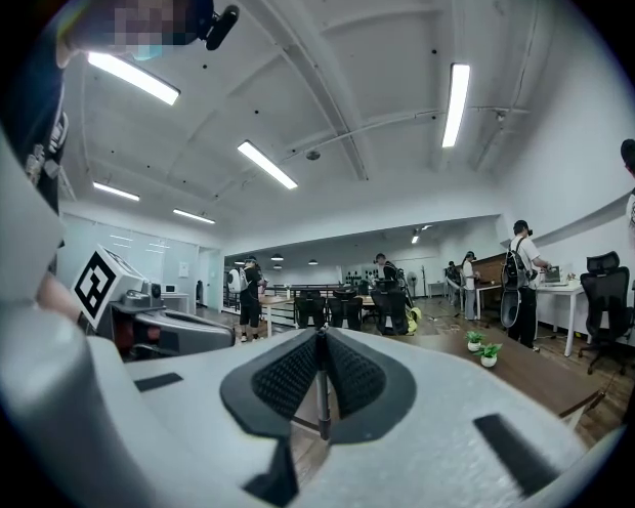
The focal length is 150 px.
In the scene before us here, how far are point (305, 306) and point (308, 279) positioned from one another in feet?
8.681

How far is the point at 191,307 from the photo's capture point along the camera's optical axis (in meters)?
4.178

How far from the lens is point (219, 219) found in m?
5.480

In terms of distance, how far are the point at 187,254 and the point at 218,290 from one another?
5.553 ft

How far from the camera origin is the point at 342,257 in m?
5.132

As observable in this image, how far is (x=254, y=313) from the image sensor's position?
288.5cm

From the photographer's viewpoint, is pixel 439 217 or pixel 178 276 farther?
pixel 178 276

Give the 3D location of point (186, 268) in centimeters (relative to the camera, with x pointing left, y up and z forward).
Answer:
(433.5, -49.9, 425.7)

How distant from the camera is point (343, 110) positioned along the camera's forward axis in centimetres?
169.7

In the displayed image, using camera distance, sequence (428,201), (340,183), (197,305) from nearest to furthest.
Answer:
(428,201), (340,183), (197,305)

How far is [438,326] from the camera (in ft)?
8.757

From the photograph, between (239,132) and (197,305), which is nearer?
(239,132)

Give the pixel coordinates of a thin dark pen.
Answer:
(322, 405)

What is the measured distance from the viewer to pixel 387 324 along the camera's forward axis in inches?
76.62

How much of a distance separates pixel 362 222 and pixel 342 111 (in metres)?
2.149

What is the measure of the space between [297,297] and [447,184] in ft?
12.046

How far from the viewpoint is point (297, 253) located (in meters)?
5.368

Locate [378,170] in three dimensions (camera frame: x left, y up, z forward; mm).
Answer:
(-1372, 1892, 3099)
